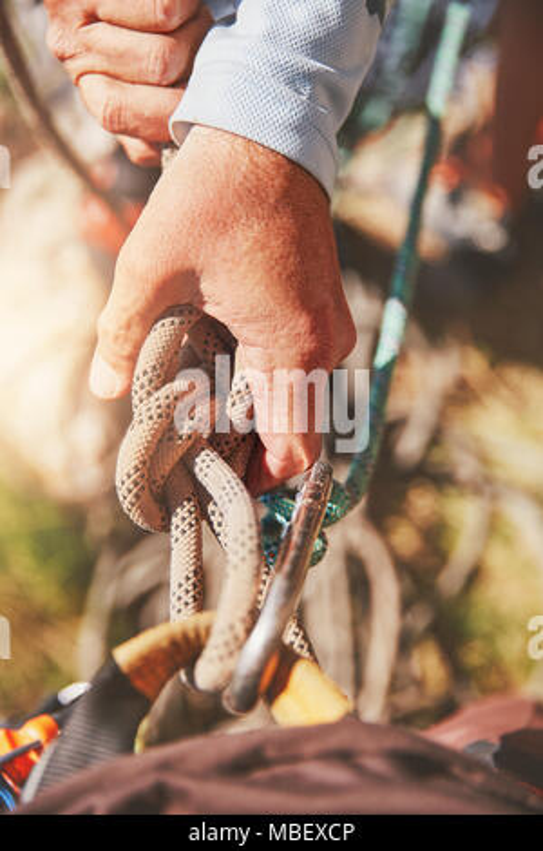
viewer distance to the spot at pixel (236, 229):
46.9 cm
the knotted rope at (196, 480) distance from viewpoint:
48.3 cm
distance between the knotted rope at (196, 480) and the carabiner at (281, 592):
9.8 cm
